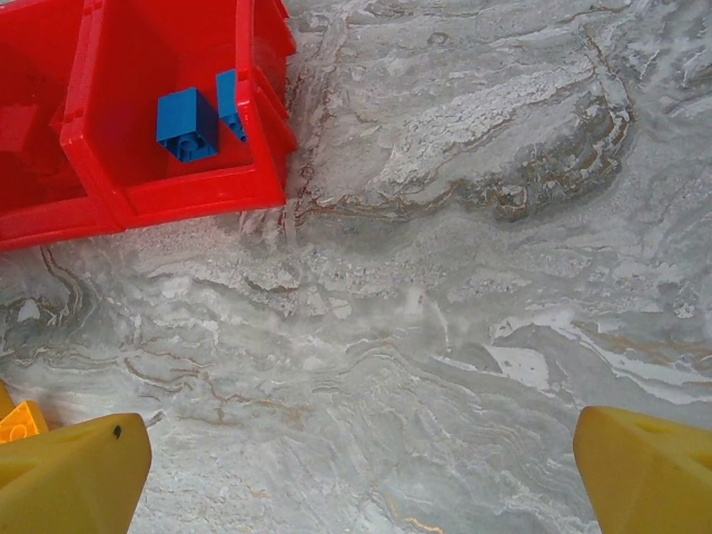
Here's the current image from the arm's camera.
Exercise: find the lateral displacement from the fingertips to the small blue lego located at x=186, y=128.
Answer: Looks like 12.0 cm left.
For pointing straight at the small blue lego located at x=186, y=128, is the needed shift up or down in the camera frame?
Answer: That's a move up.
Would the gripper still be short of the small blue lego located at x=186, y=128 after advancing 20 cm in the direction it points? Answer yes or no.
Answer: yes
